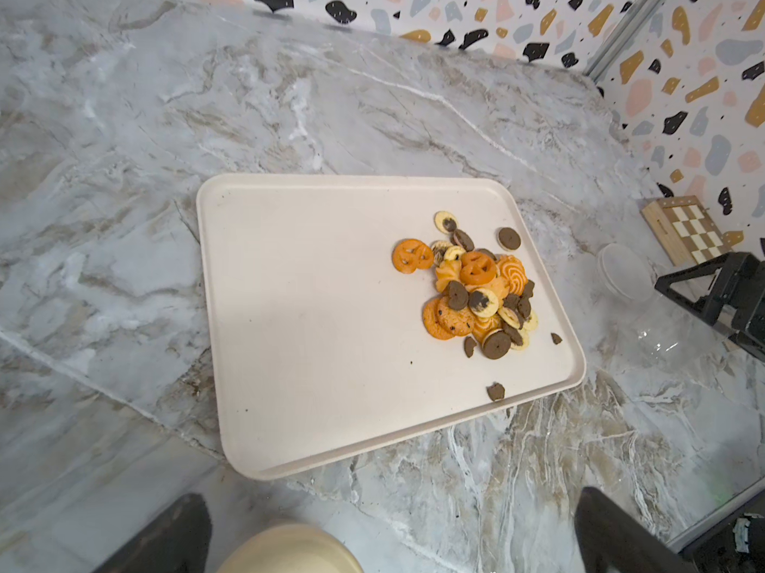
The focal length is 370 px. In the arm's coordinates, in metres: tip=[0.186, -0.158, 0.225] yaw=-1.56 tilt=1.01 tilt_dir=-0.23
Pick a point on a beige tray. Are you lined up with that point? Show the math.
Beige tray: pixel (336, 380)
Going straight down, the gripper lands at: (293, 511)
Gap right in the picture ≈ 0.025 m
Gap up in the picture ≈ 0.095 m
Picture right, in the arm's axes = (cos(yaw), sin(yaw)) = (cos(-1.56), sin(-1.56)) = (0.011, -1.000)
Picture up, in the arm's axes = (-sin(yaw), cos(yaw)) = (1.000, 0.011)
Move = gap right × picture right + gap up × picture up = 0.025 × (0.011, -1.000) + 0.095 × (1.000, 0.011) = (0.095, -0.024) m
New position = tip + move = (0.186, -0.158) + (0.095, -0.024) = (0.281, -0.182) m
Distance to move = √(0.095² + (-0.024)²) = 0.098 m
Lined up (within 0.02 m)? 0.098 ≥ 0.02, so no
